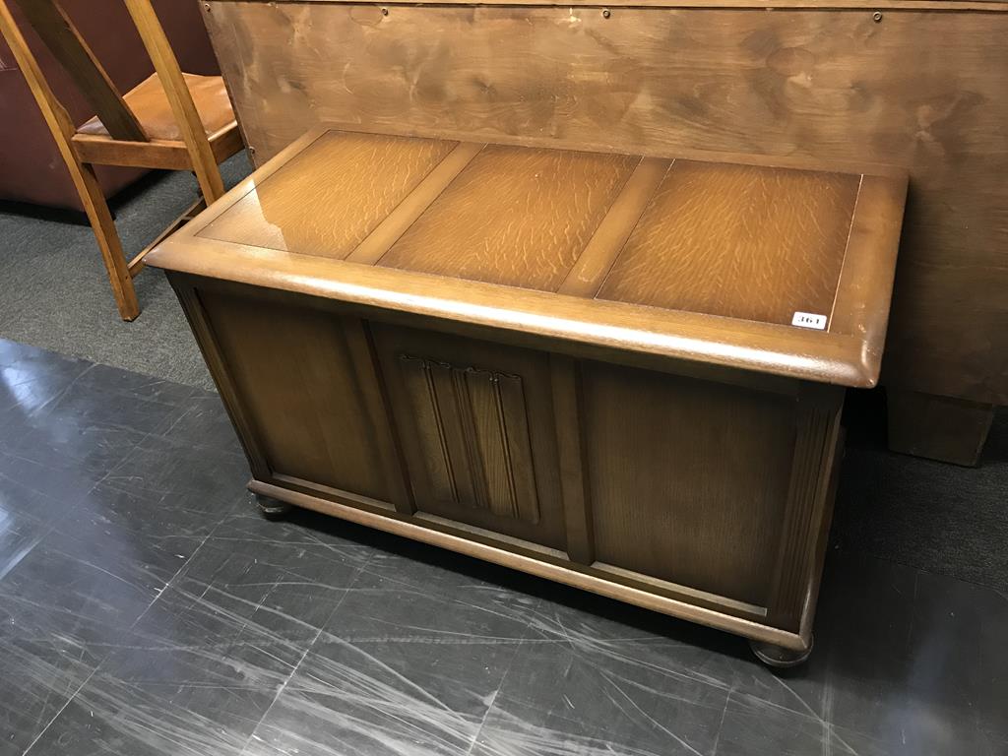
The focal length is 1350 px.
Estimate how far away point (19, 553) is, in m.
2.04
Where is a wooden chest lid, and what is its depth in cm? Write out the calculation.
Pixel: (571, 249)
Edges: (171, 237), (891, 280)
Size in the image = sqrt((891 - 171)^2 + (280 - 237)^2) = 721 px
Physical size ≈ 87.7 cm
Depth = focal length * physical size / size in the image = 1350 * 87.7 / 721 = 164.2 cm
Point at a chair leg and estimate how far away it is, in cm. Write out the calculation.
Pixel: (109, 244)
Edges: (83, 163), (133, 319)
Size in the image = sqrt((133 - 83)^2 + (319 - 163)^2) = 164 px
Physical size ≈ 30.3 cm
Depth = focal length * physical size / size in the image = 1350 * 30.3 / 164 = 249.4 cm
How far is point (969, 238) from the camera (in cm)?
171.7
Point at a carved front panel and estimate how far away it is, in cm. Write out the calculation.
Pixel: (474, 431)
Edges: (409, 329), (557, 548)
Size in the image = sqrt((557 - 409)^2 + (548 - 329)^2) = 264 px
Physical size ≈ 34.0 cm
Depth = focal length * physical size / size in the image = 1350 * 34.0 / 264 = 173.9 cm
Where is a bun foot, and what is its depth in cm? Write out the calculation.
Pixel: (780, 655)
Edges: (749, 646), (807, 658)
Size in the image = sqrt((807 - 749)^2 + (658 - 646)^2) = 59 px
Physical size ≈ 7.6 cm
Depth = focal length * physical size / size in the image = 1350 * 7.6 / 59 = 173.9 cm
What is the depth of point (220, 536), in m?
2.03
